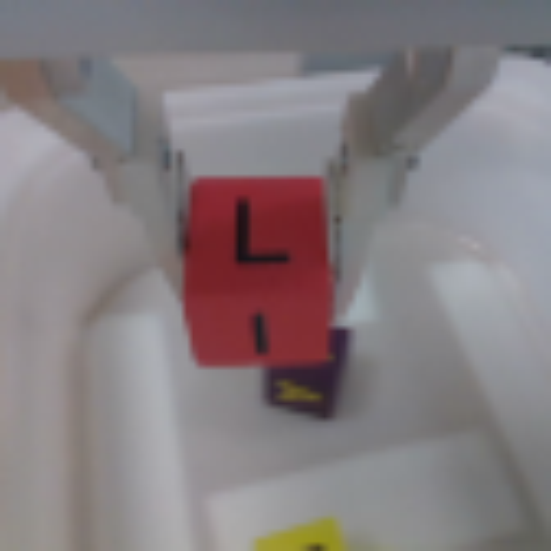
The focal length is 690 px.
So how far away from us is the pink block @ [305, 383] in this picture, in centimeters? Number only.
31.9
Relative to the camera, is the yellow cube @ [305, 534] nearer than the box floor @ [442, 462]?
yes
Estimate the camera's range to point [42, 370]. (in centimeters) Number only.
32.3
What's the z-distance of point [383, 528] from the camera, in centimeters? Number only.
30.9
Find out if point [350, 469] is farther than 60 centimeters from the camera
no
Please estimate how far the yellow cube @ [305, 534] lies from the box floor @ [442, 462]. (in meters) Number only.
0.088
